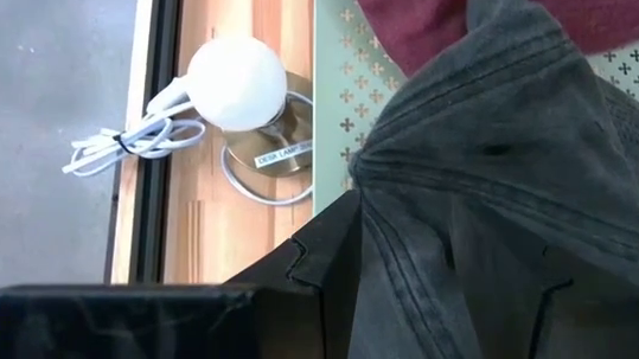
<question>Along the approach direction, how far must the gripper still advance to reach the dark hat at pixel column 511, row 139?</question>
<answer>Around 3.8 centimeters.</answer>
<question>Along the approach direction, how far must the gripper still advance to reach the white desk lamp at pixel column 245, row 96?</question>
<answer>Around 12.5 centimeters.</answer>
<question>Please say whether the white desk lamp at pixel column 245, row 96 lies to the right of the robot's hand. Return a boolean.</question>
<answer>False</answer>
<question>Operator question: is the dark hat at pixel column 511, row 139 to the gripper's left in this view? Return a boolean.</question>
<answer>False</answer>
